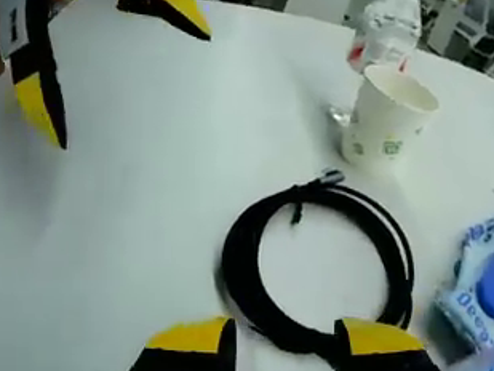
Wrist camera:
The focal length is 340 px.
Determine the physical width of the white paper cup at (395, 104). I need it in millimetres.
57
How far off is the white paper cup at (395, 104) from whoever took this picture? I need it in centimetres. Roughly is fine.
26
